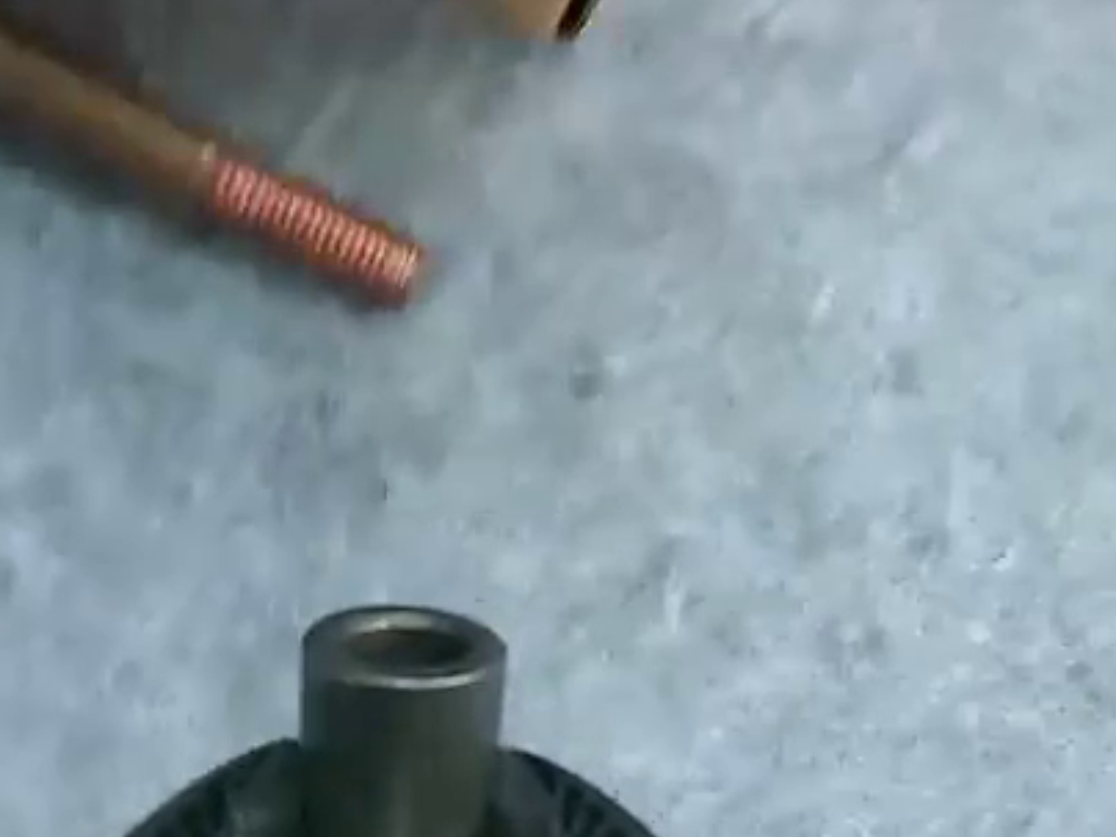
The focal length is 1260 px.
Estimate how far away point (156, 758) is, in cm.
15.6
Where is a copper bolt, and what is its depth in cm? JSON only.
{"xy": [117, 147], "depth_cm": 14.9}
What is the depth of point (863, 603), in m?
0.172
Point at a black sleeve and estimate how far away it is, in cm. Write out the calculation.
Position in the image: (396, 791)
Endpoints: (301, 811), (485, 821)
Apparent size = sqrt((485 - 301)^2 + (821 - 811)^2) = 184 px
Actual size: about 1.7 cm
Distance from the camera = focal length * actual size / apparent size = 1260 * 1.7 / 184 = 11.6 cm
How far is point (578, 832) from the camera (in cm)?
11.2
